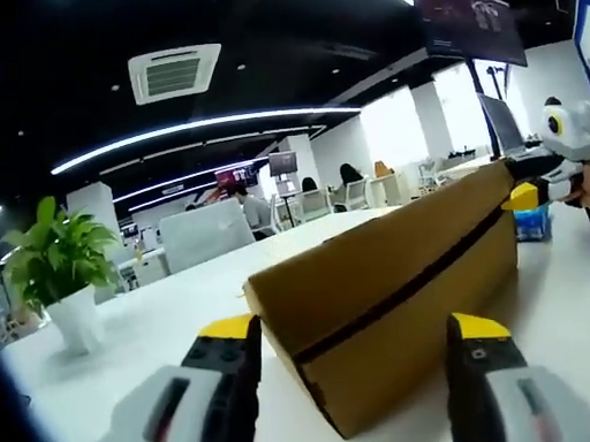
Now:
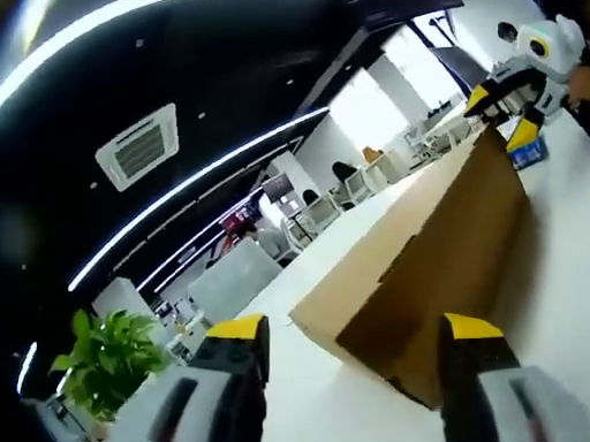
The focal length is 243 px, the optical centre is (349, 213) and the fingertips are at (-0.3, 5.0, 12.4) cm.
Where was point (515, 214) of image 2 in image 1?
[502, 278]
